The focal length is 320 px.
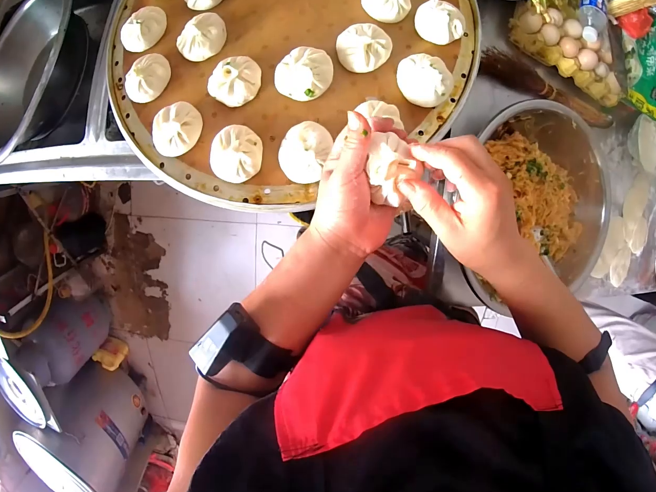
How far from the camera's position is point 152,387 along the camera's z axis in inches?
63.58

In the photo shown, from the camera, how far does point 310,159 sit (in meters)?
0.35

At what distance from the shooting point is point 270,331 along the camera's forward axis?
0.28 metres

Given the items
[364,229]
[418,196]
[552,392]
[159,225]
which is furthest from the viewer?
[159,225]

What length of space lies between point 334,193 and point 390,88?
208mm

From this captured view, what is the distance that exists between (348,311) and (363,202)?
0.17 metres

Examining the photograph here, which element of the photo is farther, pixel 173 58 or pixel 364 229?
pixel 173 58

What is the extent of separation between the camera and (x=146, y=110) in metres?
0.35

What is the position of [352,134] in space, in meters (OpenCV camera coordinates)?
(0.018, -0.088, 0.243)

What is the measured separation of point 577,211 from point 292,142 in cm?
57.1

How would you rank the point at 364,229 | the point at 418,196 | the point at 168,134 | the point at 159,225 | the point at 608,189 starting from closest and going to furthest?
the point at 418,196 < the point at 364,229 < the point at 168,134 < the point at 608,189 < the point at 159,225

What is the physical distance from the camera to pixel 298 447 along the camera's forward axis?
16.6 cm

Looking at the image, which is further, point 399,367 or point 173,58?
point 173,58

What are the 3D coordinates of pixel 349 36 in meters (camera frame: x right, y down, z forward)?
(0.018, -0.250, 0.327)

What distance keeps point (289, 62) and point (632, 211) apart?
0.89 m

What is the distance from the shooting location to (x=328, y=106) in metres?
0.38

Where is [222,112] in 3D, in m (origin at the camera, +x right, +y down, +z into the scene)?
(-0.138, -0.167, 0.370)

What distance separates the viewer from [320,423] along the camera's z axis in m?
0.18

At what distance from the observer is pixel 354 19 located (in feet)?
1.16

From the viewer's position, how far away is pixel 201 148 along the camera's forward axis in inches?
14.85

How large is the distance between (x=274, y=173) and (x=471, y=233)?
10.04 inches

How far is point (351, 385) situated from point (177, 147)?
32.5 centimetres
